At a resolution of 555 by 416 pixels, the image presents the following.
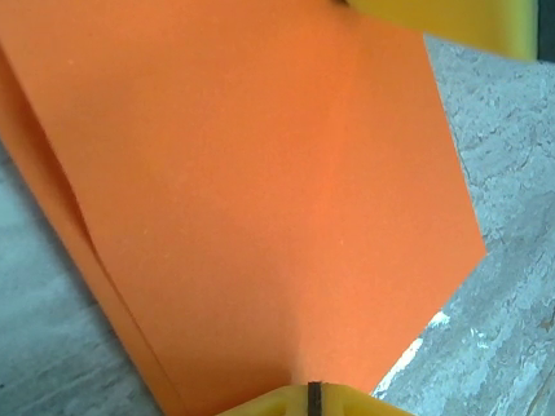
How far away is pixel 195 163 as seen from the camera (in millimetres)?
81

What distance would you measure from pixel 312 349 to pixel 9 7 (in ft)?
0.240

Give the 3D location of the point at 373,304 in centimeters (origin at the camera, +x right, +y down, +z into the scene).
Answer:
(2.1, 2.1, 10.9)

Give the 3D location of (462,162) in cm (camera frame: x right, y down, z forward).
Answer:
(4.9, -1.2, 13.1)

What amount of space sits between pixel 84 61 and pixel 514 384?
0.147m

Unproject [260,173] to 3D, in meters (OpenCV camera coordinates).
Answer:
(-0.003, -0.006, 0.089)

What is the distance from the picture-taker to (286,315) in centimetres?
9.3

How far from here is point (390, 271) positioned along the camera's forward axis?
11.2 cm

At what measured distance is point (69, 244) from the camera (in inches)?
2.74

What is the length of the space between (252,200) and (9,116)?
1.52 inches

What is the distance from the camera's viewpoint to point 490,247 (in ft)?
0.462

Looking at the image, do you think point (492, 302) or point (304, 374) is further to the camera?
point (492, 302)

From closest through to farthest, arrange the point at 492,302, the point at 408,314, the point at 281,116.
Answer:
the point at 281,116 < the point at 408,314 < the point at 492,302

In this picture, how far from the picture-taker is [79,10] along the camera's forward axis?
6.9 centimetres

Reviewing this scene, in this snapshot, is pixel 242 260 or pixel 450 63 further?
pixel 450 63

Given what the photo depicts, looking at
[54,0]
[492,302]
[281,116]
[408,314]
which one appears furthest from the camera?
[492,302]

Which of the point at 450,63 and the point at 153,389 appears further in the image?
the point at 450,63

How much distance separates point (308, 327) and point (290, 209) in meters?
0.023

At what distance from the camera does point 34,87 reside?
0.215 feet

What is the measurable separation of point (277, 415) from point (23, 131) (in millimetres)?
54

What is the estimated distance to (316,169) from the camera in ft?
0.321

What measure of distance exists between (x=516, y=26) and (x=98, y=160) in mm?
64

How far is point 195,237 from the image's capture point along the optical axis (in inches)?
3.19
